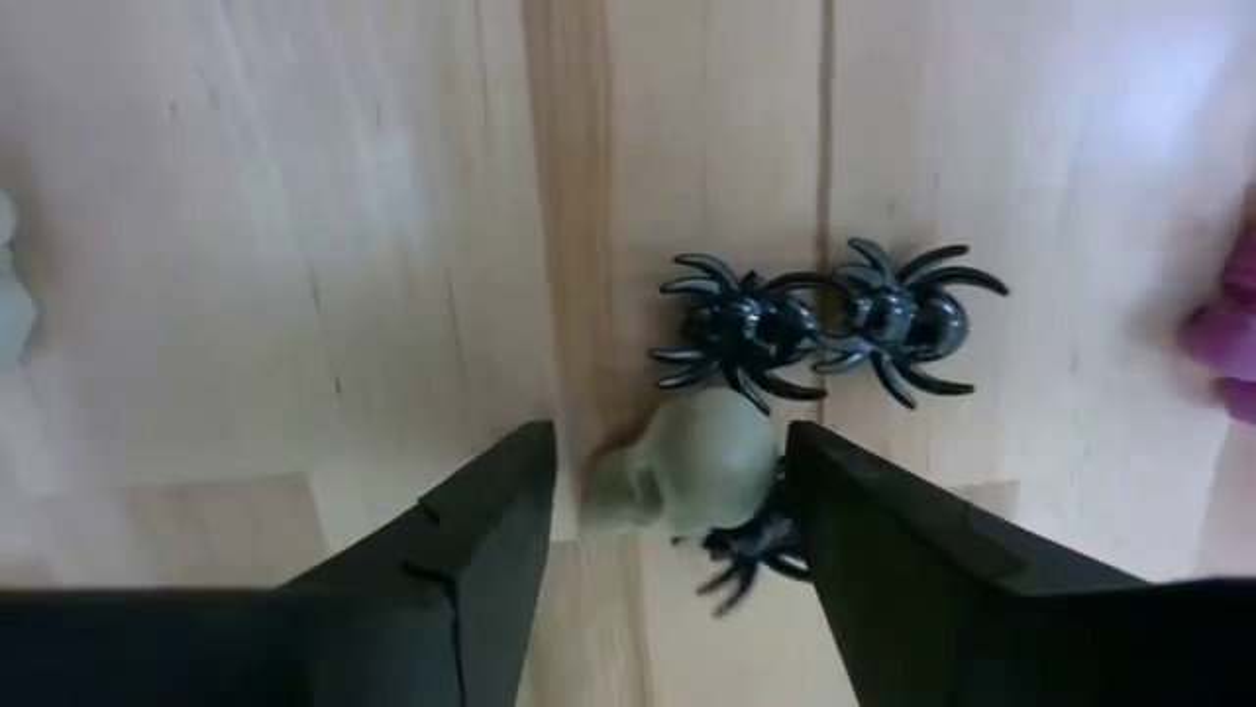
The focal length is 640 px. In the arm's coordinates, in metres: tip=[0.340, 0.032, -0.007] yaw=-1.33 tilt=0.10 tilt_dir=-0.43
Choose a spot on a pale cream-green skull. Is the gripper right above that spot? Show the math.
Pale cream-green skull: at (699, 472)
Where the gripper would land: (686, 458)
Gap right in the image ≈ 0.000 m
Gap up in the image ≈ 0.004 m
Image right, in the arm's axes = (cos(yaw), sin(yaw)) = (cos(-1.33), sin(-1.33)) = (0.238, -0.971)
Image up, in the arm's axes = (-sin(yaw), cos(yaw)) = (0.971, 0.238)
Move = gap right × image right + gap up × image up = 0.000 × (0.238, -0.971) + 0.004 × (0.971, 0.238) = (0.004, 0.001) m
Target = tip + move = (0.340, 0.032) + (0.004, 0.001) = (0.344, 0.033) m
Distance to move = √(0.004² + 0.001²) = 0.004 m
Lined up (within 0.02 m)? 0.004 < 0.02, so yes
